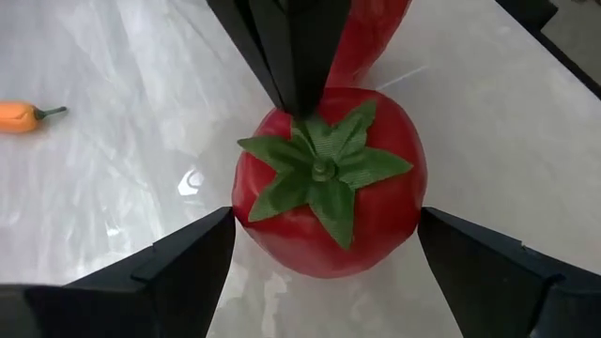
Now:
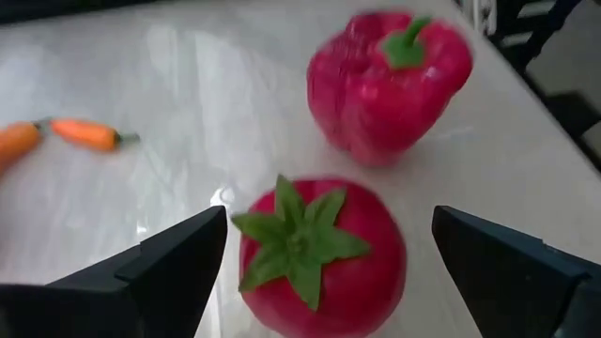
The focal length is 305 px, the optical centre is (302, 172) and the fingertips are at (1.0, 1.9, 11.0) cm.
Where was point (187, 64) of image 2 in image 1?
[106, 18]
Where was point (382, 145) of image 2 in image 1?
[345, 59]
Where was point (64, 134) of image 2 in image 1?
out of view
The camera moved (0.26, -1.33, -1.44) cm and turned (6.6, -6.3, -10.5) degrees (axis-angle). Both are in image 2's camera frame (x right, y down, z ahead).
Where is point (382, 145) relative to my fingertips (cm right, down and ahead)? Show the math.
In image 1: (345, 59)
Lens distortion: small
Corrected for the turn = (345, 59) rotated by (-6.6, 6.3, 10.5) degrees = (394, 108)
Disparity in y = 108 - 145 = -37 px
Pixels from centre = 108 - 172 = -64 px
Depth = (focal length × move down - pixels from centre × move ahead) / disparity = (305 × (-1.33) - (-64) × (-1.44)) / (-37) = (-405.65 - 92.16) / (-37) = -497.81 / (-37) = 13.5 cm
Right of the camera = (x - centre x) × depth / focal length = (382 - 302) × 13.5 / 305 = 3.5 cm
Down from the camera = (y - centre y) × depth / focal length = (145 - 172) × 13.5 / 305 = -1.2 cm
From the fingertips = (right, down, depth) - fingertips = (3.5, -1.2, 13.5) - (1.0, 1.9, 11.0) = (2.5, -3.1, 2.5) cm
Between the fingers? no
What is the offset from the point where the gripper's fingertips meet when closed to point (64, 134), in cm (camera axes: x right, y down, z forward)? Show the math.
In image 1: out of view, so can't triangulate
Depth by eye ≈ 19.4 cm
Right of the camera ≈ -15.4 cm
Down from the camera ≈ -2.4 cm
From the fingertips = (right, down, depth) - fingertips = (-15.4, -2.4, 19.4) - (1.0, 1.9, 11.0) = (-16.4, -4.3, 8.4) cm
Between the fingers? no
